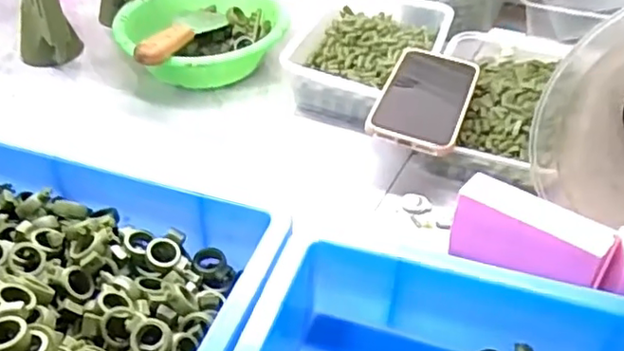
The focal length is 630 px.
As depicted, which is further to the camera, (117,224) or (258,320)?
(117,224)

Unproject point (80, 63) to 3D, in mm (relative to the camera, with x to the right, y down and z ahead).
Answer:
(-292, -142, 775)

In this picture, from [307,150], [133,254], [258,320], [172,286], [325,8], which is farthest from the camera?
[325,8]

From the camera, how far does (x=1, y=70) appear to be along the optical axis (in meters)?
0.744

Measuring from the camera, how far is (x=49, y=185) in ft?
1.708

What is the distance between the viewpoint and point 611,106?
55.6cm

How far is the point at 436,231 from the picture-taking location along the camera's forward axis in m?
0.559

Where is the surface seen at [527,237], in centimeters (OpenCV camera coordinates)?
(15.6, 4.6, 47.2)

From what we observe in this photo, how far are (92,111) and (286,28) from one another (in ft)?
0.782

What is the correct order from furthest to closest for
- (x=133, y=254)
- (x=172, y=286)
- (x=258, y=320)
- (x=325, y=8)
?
(x=325, y=8), (x=133, y=254), (x=172, y=286), (x=258, y=320)

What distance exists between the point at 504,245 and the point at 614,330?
0.327 feet

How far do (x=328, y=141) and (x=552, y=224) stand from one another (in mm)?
276

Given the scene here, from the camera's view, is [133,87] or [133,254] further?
[133,87]

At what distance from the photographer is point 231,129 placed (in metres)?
0.693

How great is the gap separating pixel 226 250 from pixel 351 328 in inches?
4.54

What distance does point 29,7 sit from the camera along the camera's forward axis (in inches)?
28.21

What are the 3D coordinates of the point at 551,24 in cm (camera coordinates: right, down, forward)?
(28.2, -17.8, 78.5)

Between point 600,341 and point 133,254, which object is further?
point 133,254

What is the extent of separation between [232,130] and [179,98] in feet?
0.262

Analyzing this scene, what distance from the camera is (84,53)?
78.5cm

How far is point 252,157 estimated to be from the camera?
26.50 inches

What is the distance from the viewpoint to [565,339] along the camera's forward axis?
42.1 cm

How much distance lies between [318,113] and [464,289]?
31.4 centimetres
